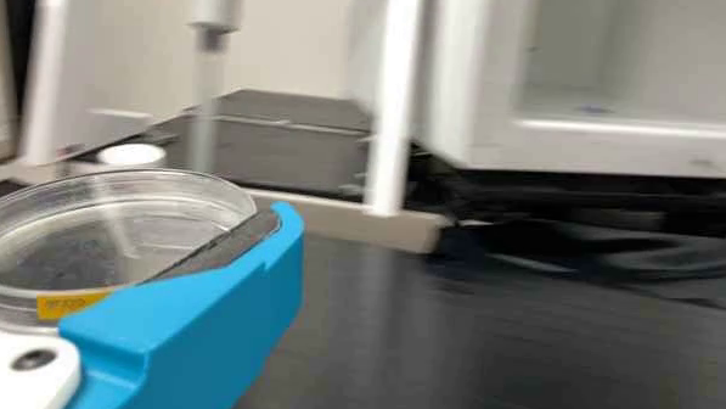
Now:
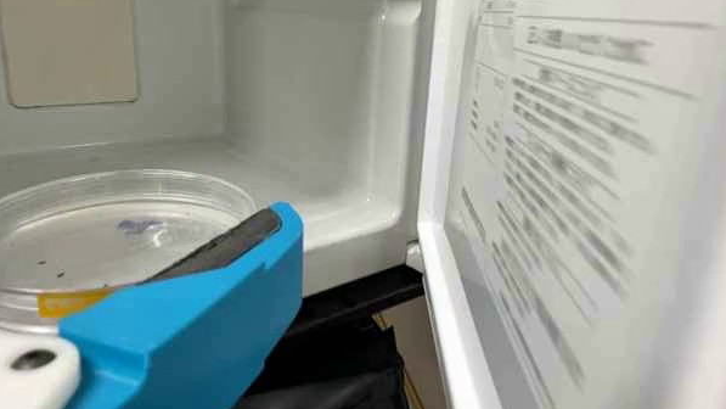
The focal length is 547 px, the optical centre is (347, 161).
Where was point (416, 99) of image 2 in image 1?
out of view
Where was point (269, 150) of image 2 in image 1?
[643, 95]
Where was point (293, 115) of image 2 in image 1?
[679, 63]
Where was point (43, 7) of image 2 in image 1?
out of view
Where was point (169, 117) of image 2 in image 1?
[549, 68]
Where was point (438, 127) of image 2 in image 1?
out of view
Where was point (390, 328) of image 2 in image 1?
out of view
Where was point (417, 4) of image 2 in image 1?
out of view
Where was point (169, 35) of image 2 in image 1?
[568, 3]
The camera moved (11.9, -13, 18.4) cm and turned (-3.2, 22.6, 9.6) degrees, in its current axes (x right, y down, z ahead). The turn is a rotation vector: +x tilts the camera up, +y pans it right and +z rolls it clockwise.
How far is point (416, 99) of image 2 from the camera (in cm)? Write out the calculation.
Match in image 1: out of view, so can't triangulate
Depth ≈ 34.2 cm
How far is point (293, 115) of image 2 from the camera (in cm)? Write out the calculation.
Match in image 1: (679, 63)
Lens distortion: small
Corrected for the turn = (679, 63) rotated by (3.2, -22.6, -9.6) degrees = (413, 15)
Parallax in x = 413 − 293 = 120 px
Pixels from centre = 413 − 347 = 66 px
Depth = (focal length × move right − pixels from centre × move ahead) ÷ parallax = (547 × 11.9 − 66 × 18.4) ÷ 120 = (6509.3 − 1214.4) ÷ 120 = 5294.9 ÷ 120 = 44.1 cm
